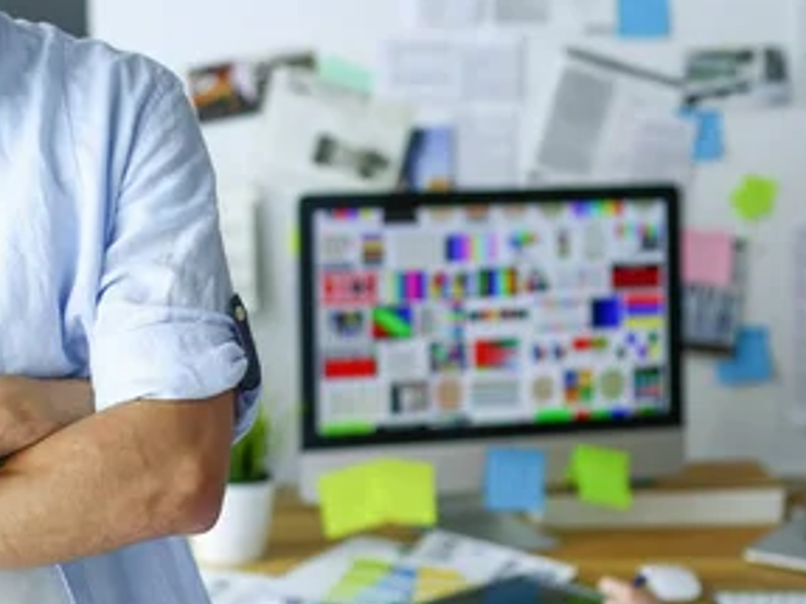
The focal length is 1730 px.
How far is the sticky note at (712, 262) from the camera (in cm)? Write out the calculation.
Edges: (709, 229), (709, 286)
True span ≈ 9.2 cm
Apparent span = 286 - 229 = 57 px
Distance from the camera = focal length × true span / apparent span = 1730 × 9.2 / 57 = 279.2 cm
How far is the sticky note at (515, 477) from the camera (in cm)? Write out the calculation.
Edges: (515, 446), (515, 512)
True span ≈ 9.5 cm
Apparent span = 512 - 446 = 66 px
Distance from the camera = focal length × true span / apparent span = 1730 × 9.5 / 66 = 249.0 cm
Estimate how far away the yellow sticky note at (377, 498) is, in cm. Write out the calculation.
Edges: (317, 503), (436, 486)
True span ≈ 16.9 cm
Apparent span = √((436 - 317)² + (503 - 486)²) = 120 px
Distance from the camera = focal length × true span / apparent span = 1730 × 16.9 / 120 = 243.6 cm
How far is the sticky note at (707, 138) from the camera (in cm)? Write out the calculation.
Edges: (708, 108), (709, 162)
True span ≈ 8.6 cm
Apparent span = √((709 - 708)² + (162 - 108)²) = 54 px
Distance from the camera = focal length × true span / apparent span = 1730 × 8.6 / 54 = 275.5 cm
